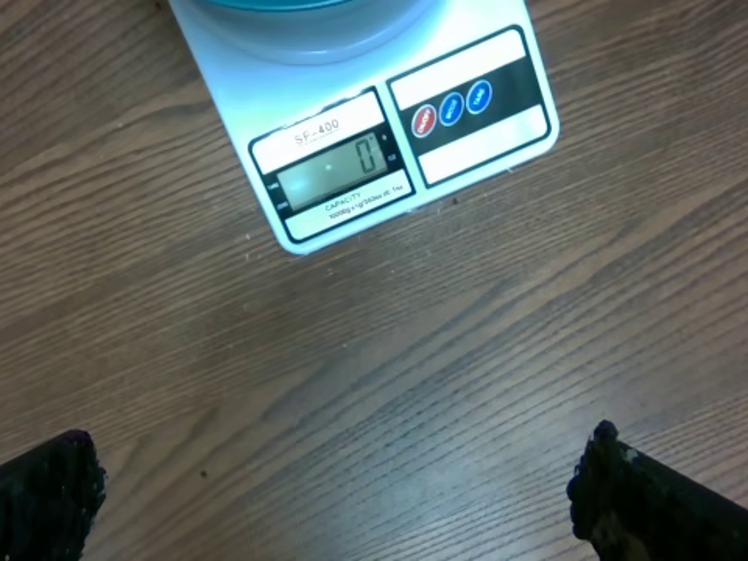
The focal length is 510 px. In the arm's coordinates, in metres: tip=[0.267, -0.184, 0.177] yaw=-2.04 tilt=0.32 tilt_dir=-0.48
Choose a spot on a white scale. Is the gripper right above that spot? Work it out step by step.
White scale: at (382, 94)
Going straight down, the gripper lands at: (344, 296)
Offset right in the image ≈ 0.017 m
Offset up in the image ≈ 0.102 m
Image right, in the arm's axes = (cos(yaw), sin(yaw)) = (cos(-2.04), sin(-2.04)) = (-0.452, -0.892)
Image up, in the arm's axes = (-sin(yaw), cos(yaw)) = (0.892, -0.452)
Move = offset right * image right + offset up * image up = 0.017 * (-0.452, -0.892) + 0.102 * (0.892, -0.452) = (0.083, -0.061) m
Goal = tip + move = (0.267, -0.184) + (0.083, -0.061) = (0.350, -0.245) m
Distance to move = sqrt(0.083^2 + (-0.061)^2) = 0.103 m
Lined up (within 0.02 m)? 0.103 >= 0.02, so no
